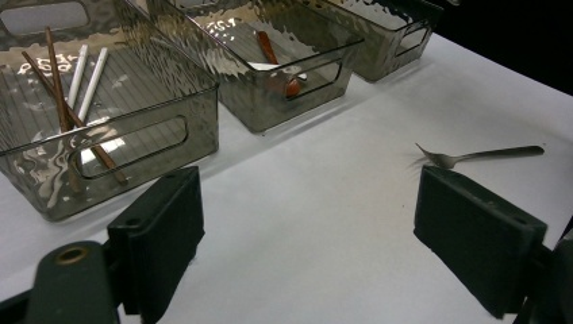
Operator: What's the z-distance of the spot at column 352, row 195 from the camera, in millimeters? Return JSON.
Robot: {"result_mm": 279}
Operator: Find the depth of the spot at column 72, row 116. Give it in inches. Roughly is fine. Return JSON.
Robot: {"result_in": 11}
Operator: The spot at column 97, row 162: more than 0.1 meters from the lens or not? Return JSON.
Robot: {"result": true}
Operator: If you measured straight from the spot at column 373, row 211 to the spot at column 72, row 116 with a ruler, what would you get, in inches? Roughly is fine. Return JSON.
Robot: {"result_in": 12}
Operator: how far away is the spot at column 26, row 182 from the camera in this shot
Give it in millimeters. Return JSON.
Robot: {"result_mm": 186}
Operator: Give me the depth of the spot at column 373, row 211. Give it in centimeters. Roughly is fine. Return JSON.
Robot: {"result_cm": 27}
